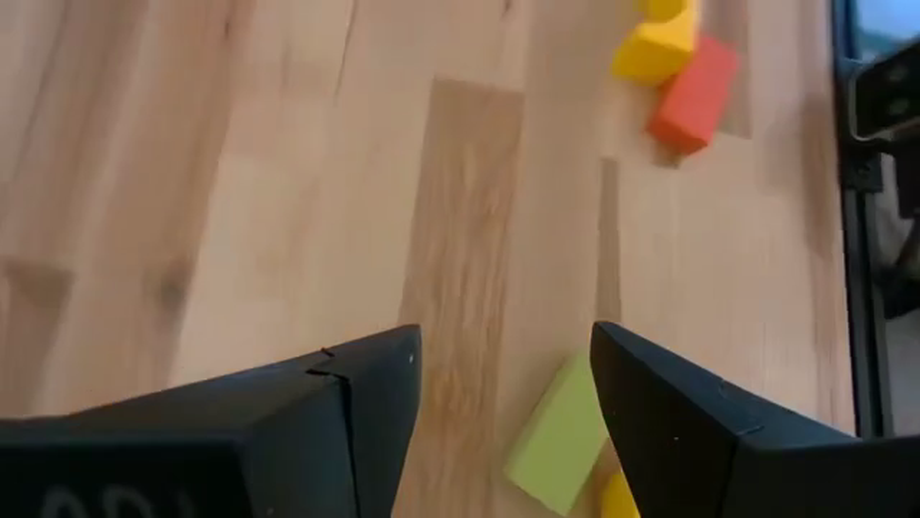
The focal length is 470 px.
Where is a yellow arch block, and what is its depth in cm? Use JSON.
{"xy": [656, 51], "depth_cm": 22.6}
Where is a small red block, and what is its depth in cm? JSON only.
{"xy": [695, 94], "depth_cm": 23.2}
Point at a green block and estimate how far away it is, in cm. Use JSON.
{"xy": [557, 448], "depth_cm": 19.0}
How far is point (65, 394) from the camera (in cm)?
17.5
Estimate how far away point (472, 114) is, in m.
0.227
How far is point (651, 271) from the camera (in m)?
0.227
